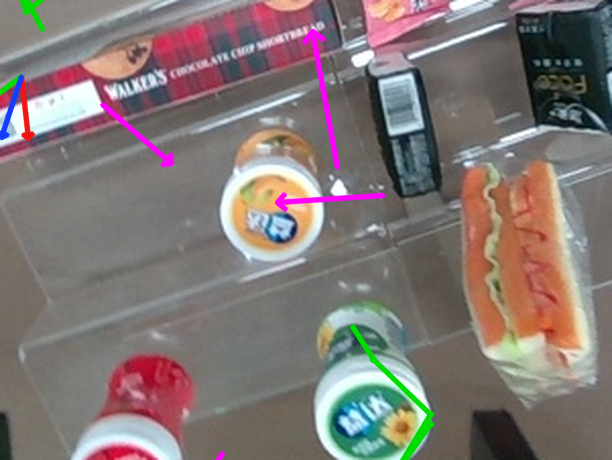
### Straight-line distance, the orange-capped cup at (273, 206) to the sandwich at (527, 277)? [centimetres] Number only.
13.3

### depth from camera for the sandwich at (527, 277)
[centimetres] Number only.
36.6

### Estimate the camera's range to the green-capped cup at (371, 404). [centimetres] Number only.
38.5

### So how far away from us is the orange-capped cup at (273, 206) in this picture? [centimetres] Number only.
41.5

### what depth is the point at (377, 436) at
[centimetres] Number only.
39.1

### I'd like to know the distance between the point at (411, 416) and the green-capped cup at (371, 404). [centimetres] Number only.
2.1

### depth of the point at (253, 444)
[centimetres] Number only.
66.8

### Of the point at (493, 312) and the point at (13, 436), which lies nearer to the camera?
point at (493, 312)

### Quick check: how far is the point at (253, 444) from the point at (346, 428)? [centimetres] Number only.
29.8

